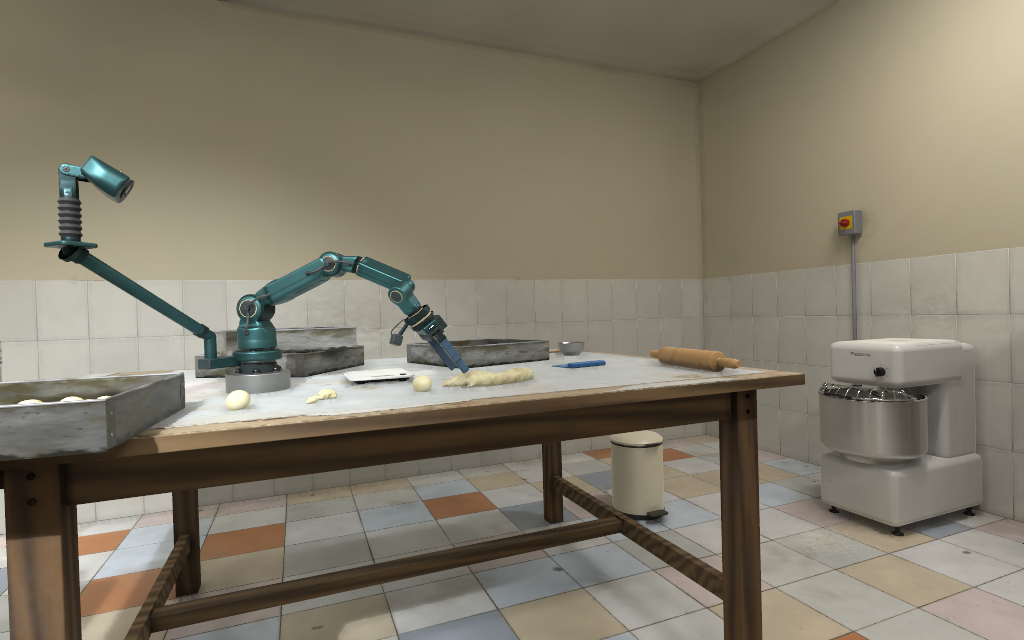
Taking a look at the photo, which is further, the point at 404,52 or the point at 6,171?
the point at 404,52

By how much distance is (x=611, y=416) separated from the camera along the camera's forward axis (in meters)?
1.256

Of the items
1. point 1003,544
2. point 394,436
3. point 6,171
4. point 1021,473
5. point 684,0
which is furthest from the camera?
point 684,0

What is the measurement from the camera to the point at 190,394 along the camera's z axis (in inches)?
50.77

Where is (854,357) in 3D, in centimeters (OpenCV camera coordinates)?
(153.8, 16.8, 238.2)

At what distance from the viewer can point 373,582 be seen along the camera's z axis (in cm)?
159.0

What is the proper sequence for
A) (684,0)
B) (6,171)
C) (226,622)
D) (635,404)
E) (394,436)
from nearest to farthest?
(394,436), (635,404), (226,622), (6,171), (684,0)

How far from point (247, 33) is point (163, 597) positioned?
277.1 cm

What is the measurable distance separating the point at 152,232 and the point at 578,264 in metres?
2.498

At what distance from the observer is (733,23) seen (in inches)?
126.96

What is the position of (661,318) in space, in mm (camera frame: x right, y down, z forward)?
(1111, -11, 3940)

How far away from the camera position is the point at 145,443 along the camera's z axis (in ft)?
2.708

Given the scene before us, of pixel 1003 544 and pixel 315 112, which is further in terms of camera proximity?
pixel 315 112

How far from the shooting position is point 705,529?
2337 mm

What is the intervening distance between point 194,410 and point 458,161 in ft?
8.529

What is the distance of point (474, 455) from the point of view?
3388mm

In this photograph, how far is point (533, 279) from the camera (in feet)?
11.635

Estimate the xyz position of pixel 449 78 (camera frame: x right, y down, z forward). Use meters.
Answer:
(-0.392, -1.515, 3.327)

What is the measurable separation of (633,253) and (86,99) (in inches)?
129.32

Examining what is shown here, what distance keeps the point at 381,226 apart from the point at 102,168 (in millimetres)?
2234

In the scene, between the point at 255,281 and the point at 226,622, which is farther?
the point at 255,281

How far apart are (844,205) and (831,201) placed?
8.7 centimetres

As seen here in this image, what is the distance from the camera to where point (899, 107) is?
8.955ft
